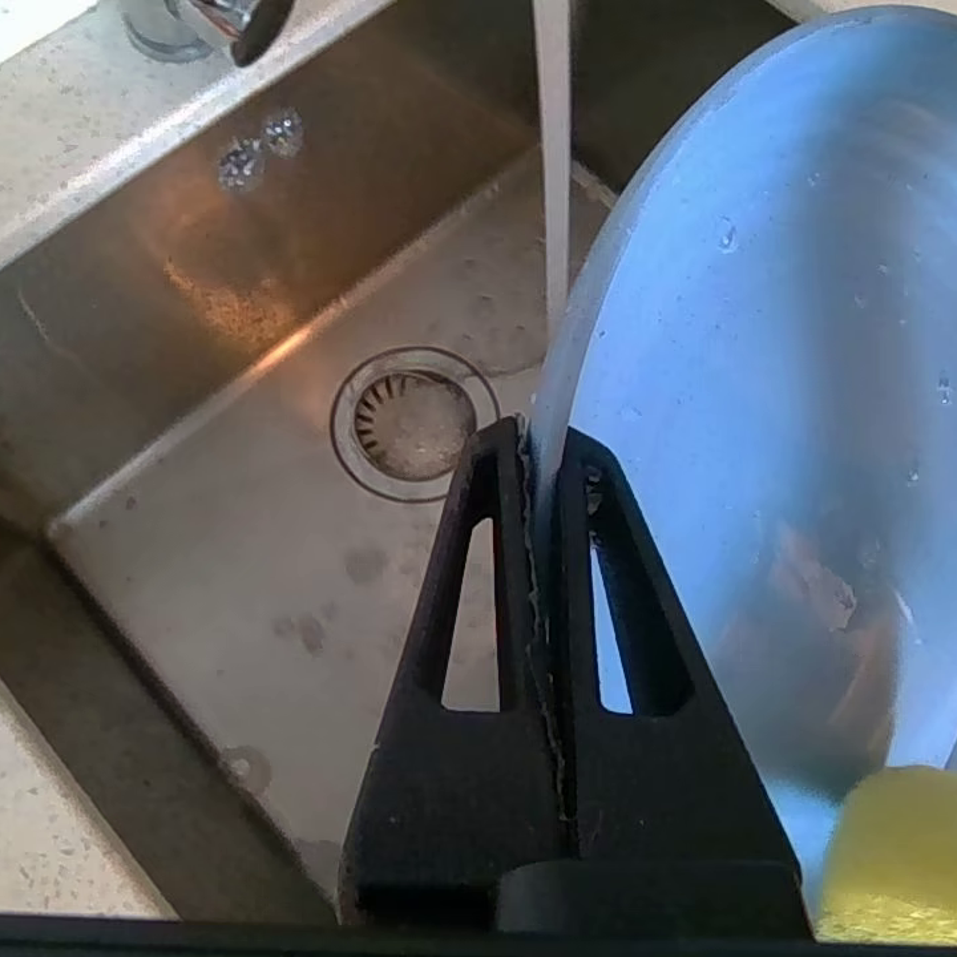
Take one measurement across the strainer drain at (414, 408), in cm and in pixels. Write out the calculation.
Real span: about 11.5 cm
Opposite edges: (362, 484), (452, 354)
Span in pixels = sqrt((452 - 362)^2 + (484 - 354)^2) = 158 px
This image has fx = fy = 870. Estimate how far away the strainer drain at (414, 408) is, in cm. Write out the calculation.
Distance = focal length * real span / span in pixels = 870 * 11.5 / 158 = 63.3 cm
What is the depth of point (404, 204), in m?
0.604
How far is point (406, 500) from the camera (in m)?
0.586
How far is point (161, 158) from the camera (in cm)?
43.0
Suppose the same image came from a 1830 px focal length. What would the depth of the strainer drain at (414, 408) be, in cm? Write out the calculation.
Distance = focal length * real span / span in pixels = 1830 * 11.5 / 158 = 133.2 cm
